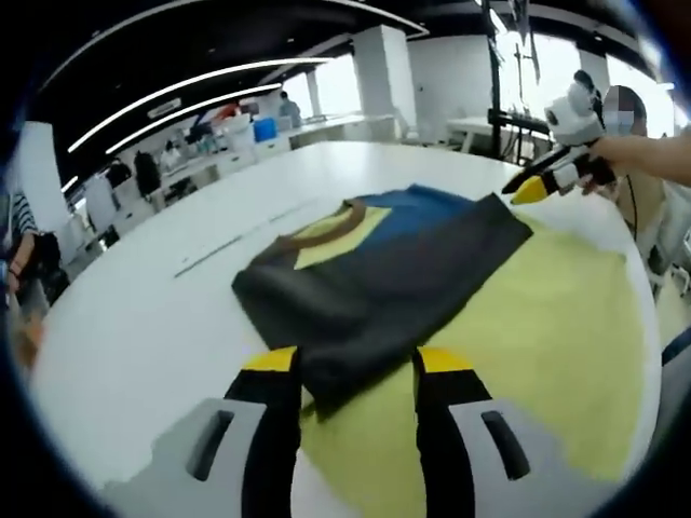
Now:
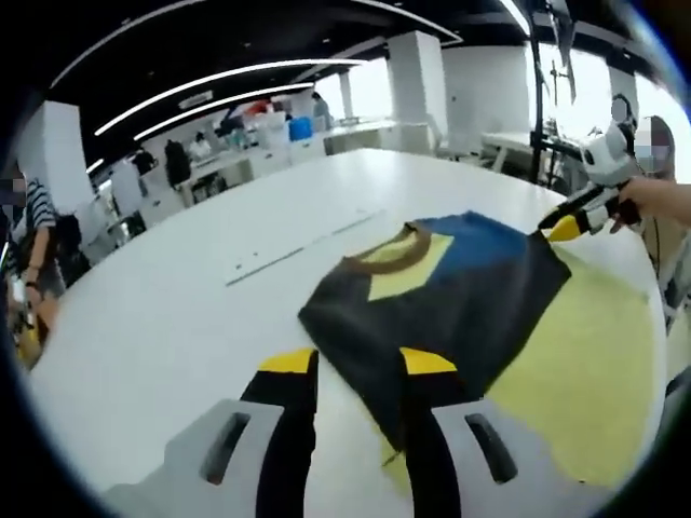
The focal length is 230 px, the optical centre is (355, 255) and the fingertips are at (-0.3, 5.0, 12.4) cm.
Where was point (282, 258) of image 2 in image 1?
[222, 247]
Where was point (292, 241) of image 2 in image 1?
[235, 230]
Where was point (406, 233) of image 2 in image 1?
[344, 209]
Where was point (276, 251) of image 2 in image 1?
[219, 241]
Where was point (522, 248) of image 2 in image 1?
[466, 214]
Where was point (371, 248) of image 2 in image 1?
[306, 226]
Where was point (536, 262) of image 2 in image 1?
[488, 225]
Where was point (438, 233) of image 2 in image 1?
[375, 206]
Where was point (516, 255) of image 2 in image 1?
[459, 219]
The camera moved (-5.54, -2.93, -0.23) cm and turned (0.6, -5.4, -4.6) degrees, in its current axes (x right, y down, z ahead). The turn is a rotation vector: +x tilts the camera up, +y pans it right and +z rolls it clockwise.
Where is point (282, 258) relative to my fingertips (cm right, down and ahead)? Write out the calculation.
In image 1: (222, 247)
Lens distortion: too large to triangulate
Estimated depth: about 31.7 cm
Right of the camera: about -10.5 cm
Down from the camera: about 0.4 cm
From the fingertips = (right, down, depth) - fingertips = (-10.5, 0.4, 31.7) - (-0.3, 5.0, 12.4) = (-10.2, -4.6, 19.3) cm
Between the fingers? no
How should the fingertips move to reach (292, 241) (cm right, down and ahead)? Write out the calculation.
In image 1: (235, 230)
Lens distortion: too large to triangulate
Estimated depth: about 35.2 cm
Right of the camera: about -10.0 cm
Down from the camera: about -2.2 cm
From the fingertips = (right, down, depth) - fingertips = (-10.0, -2.2, 35.2) - (-0.3, 5.0, 12.4) = (-9.7, -7.2, 22.8) cm
Between the fingers? no
